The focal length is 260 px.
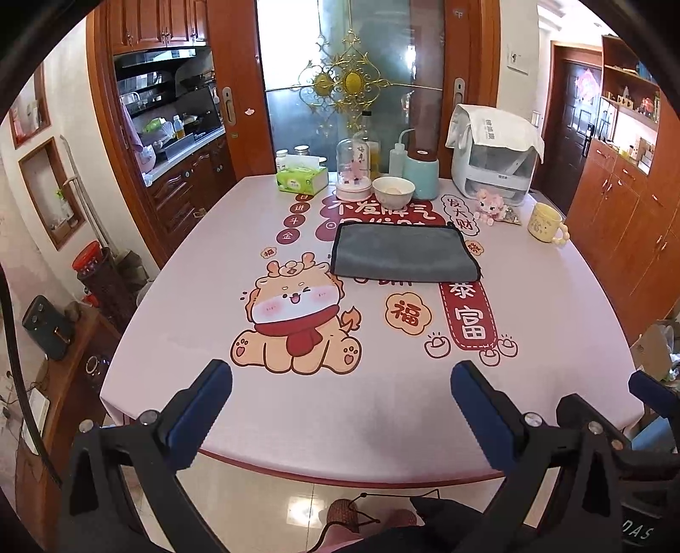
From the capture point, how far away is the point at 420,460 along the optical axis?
0.894 feet

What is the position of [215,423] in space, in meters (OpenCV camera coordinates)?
(-0.178, 0.197, 0.313)

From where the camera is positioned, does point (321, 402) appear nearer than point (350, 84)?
Yes

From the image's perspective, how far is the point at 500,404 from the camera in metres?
0.073

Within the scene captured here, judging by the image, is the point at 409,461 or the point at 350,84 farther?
the point at 350,84

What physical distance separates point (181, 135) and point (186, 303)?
5.484 ft

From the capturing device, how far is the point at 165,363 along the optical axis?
37.9 cm

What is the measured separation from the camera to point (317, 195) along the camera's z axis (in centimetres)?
75.3

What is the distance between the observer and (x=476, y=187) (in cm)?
69.2

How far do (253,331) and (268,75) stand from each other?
32.93 inches

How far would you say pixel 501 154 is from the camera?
1.955 ft

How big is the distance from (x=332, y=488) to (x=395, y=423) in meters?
0.773

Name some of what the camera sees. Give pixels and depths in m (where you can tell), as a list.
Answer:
- pink plush toy (491, 206): 0.595 m
- white appliance (495, 158): 0.611 m
- glass dome (355, 170)
- green tissue box (302, 179): 0.718 m
- white bowl (393, 192): 0.671 m
- yellow mug (546, 221): 0.527 m

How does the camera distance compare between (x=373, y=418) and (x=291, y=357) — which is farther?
(x=291, y=357)

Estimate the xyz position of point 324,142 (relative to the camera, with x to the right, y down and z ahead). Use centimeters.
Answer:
(-5.2, -52.7, 84.1)

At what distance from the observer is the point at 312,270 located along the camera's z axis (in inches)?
20.51

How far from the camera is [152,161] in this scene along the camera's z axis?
1.176m

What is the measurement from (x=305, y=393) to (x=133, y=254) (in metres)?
1.567
